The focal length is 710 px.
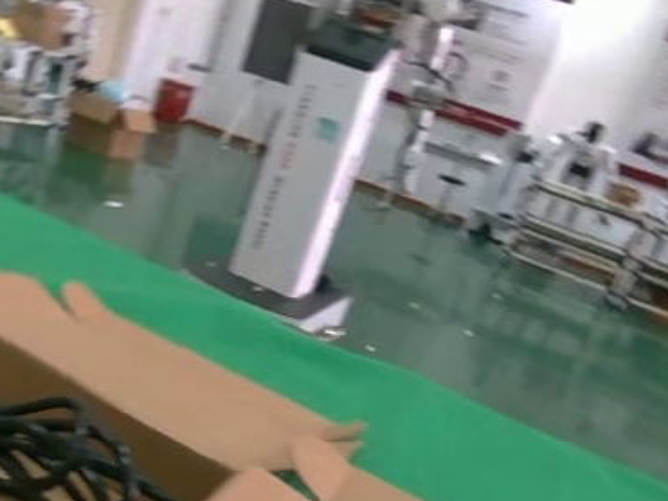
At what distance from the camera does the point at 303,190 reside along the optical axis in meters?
2.503

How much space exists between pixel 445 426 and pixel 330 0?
232.0 cm

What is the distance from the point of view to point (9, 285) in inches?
20.92

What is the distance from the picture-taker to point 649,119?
20.864ft

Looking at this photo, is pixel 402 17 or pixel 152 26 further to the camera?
pixel 152 26

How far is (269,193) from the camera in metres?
2.532

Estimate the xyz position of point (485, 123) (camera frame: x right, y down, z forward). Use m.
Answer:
(1.316, -1.114, 6.576)

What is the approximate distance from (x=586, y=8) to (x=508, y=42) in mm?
659

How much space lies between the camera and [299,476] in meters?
0.388

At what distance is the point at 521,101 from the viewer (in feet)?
21.379

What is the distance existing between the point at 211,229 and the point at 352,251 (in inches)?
44.28

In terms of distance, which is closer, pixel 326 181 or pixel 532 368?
pixel 326 181

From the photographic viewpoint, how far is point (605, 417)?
3.497 meters

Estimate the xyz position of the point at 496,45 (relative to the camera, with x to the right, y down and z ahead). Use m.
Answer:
(1.384, -1.768, 6.501)

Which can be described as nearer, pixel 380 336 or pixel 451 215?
pixel 380 336

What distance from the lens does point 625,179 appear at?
21.092 ft

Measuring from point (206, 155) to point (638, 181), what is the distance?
3743 millimetres

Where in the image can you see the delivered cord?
[4,451]
